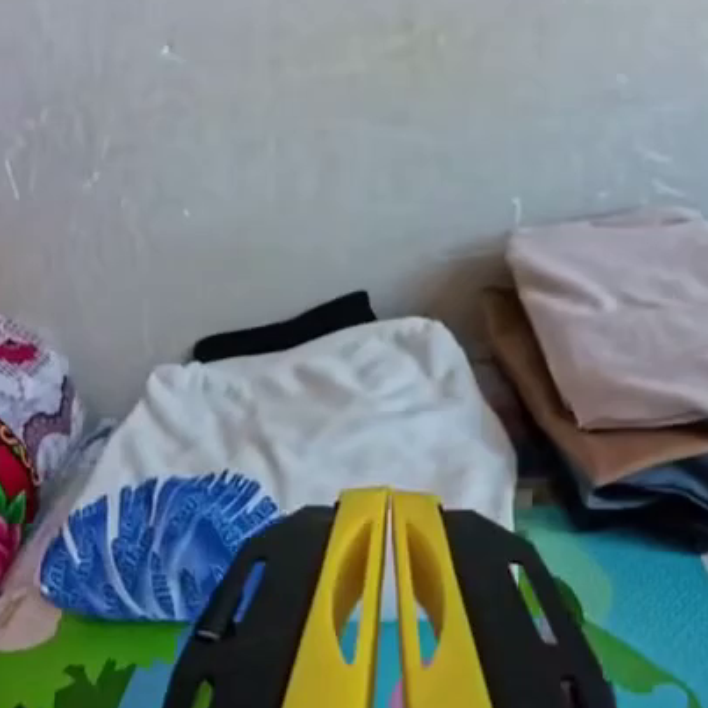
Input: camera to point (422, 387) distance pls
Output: Its depth is about 41.5 centimetres.
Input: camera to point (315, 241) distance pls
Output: Its depth is about 59.4 centimetres.
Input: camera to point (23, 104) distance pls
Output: Its depth is about 52.8 centimetres.
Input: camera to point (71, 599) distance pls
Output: Its depth is about 31.3 centimetres.
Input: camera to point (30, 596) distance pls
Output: Its depth is about 37.1 centimetres.
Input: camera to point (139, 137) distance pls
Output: Its depth is about 54.8 centimetres.
